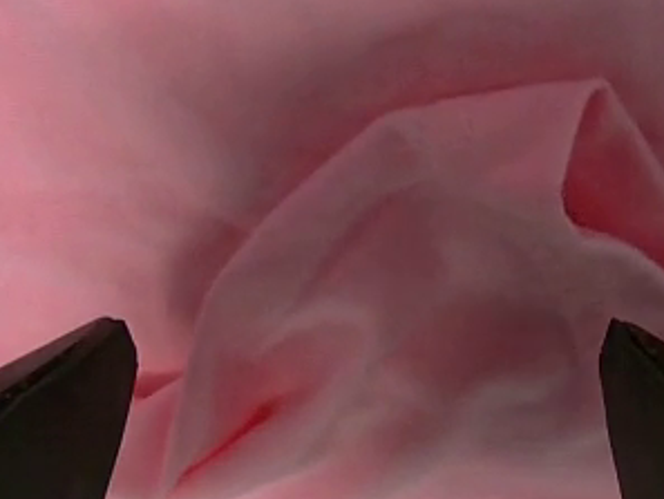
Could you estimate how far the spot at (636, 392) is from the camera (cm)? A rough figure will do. 13cm or so.
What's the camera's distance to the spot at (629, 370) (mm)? Depth: 133mm.
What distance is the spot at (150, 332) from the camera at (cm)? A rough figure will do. Its depth is about 18cm.
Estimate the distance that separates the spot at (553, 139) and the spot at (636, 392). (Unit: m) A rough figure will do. Straight line: 0.04m.
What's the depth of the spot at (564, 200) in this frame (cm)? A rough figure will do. About 14cm from the camera.
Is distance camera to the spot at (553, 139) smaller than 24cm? Yes
